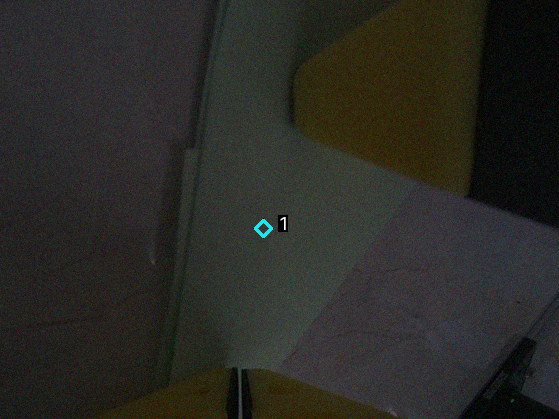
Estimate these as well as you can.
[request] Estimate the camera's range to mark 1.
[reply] It's 9.4 cm away.
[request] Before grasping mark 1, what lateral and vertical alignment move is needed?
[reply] About 0.6 cm to the right and 3.3 cm up.
